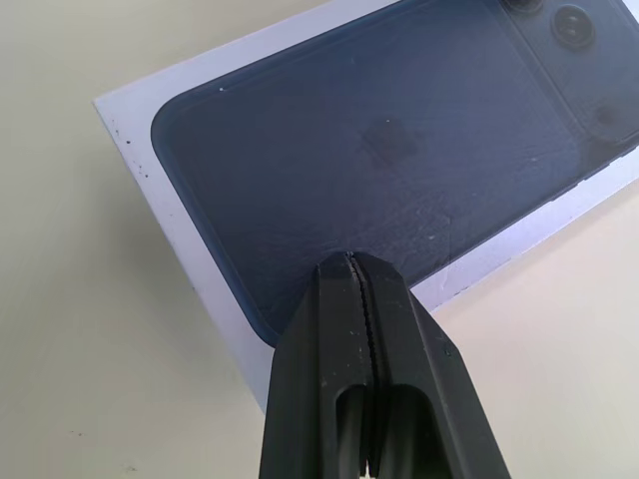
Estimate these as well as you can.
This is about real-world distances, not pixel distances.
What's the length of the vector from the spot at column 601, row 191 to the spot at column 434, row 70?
approximately 2.5 inches
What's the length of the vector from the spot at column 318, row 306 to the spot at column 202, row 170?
approximately 2.0 inches
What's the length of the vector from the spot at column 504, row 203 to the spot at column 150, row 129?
approximately 3.8 inches
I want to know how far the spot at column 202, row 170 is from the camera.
approximately 3.9 inches
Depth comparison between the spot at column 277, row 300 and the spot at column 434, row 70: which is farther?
the spot at column 434, row 70
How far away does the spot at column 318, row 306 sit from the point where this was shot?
approximately 2.8 inches
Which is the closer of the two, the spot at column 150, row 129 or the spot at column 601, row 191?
the spot at column 150, row 129
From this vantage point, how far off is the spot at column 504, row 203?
approximately 4.4 inches
